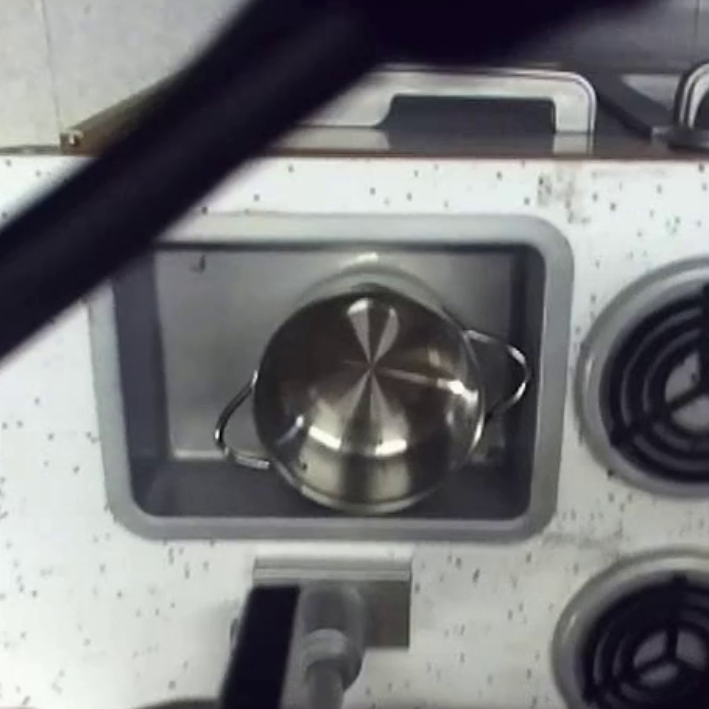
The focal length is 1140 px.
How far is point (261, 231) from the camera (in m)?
0.60
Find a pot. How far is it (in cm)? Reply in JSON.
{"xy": [366, 390], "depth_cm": 63.9}
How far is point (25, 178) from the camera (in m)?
0.58
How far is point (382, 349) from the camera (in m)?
0.63
